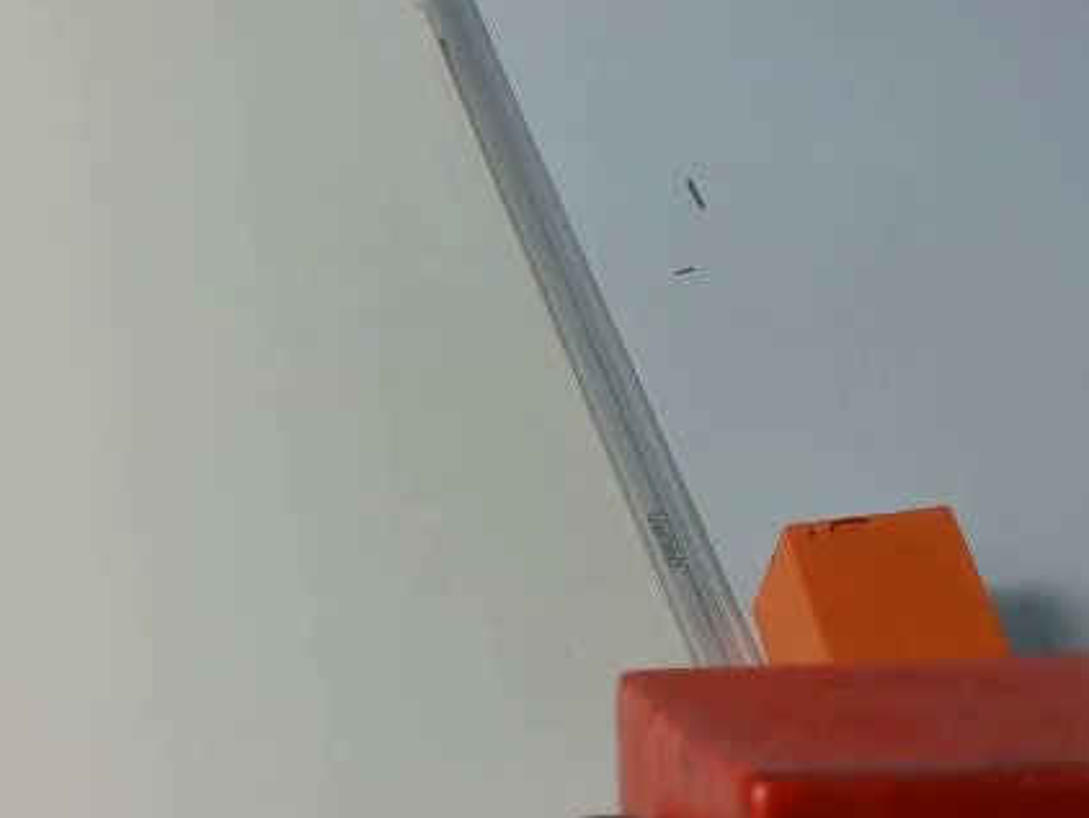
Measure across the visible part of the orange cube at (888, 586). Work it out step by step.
Real span ≈ 6.5 cm
Opposite edges: (758, 595), (984, 580)
Apparent span = √((984 - 758)² + (595 - 580)²) = 226 px
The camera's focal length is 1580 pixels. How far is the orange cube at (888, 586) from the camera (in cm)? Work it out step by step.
Distance = focal length × real span / apparent span = 1580 × 6.5 / 226 = 45.4 cm
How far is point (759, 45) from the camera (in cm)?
63.3
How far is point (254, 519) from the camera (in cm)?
50.7
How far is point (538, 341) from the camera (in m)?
0.55
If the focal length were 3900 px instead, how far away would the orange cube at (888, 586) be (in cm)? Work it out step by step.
Distance = focal length × real span / apparent span = 3900 × 6.5 / 226 = 112.2 cm
